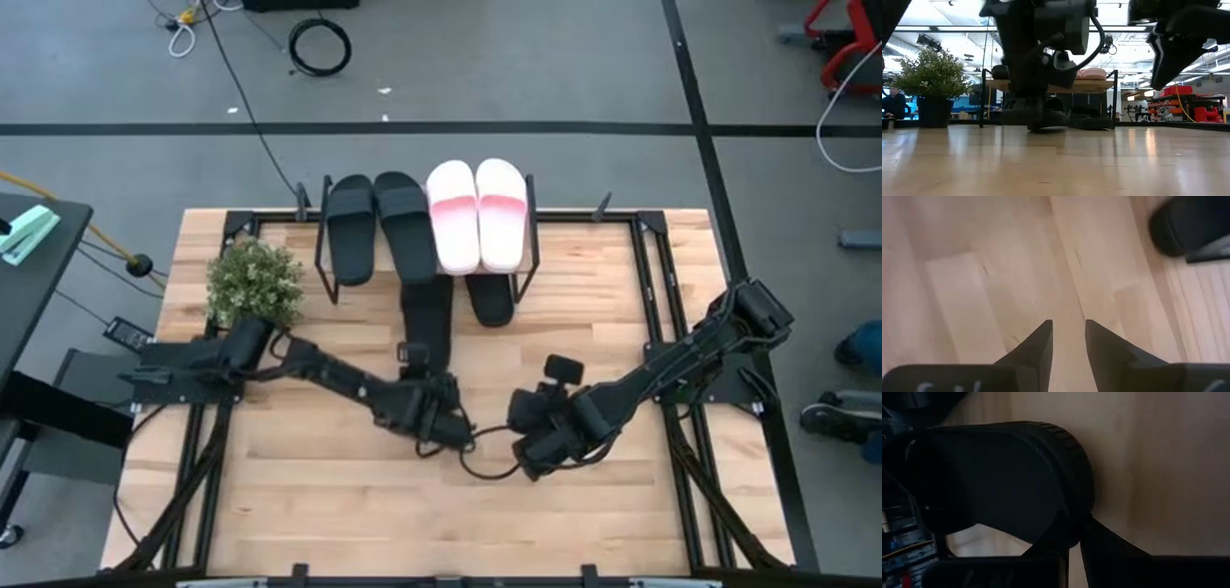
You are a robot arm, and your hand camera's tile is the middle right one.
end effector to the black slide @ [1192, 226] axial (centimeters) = 14.6
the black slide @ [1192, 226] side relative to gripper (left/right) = right
